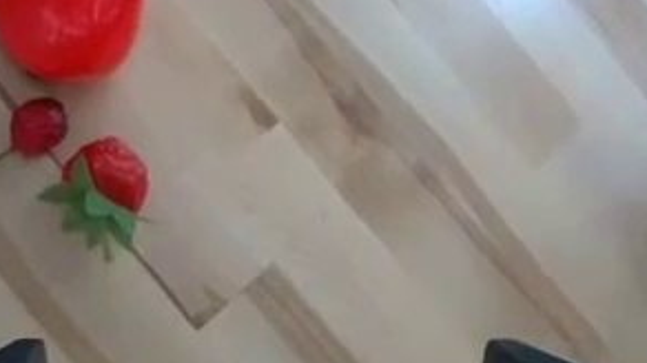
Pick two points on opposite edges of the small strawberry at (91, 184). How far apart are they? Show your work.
True size ≈ 3.3 cm
Opposite edges: (68, 161), (134, 227)
Apparent size = √((134 - 68)² + (227 - 161)²) = 93 px
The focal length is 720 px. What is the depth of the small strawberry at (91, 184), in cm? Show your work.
Distance from the camera = focal length · true size / apparent size = 720 · 3.3 / 93 = 25.5 cm
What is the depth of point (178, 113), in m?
0.301
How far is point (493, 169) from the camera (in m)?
0.338
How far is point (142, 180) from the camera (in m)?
0.268
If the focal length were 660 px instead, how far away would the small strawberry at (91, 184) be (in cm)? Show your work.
Distance from the camera = focal length · true size / apparent size = 660 · 3.3 / 93 = 23.4 cm
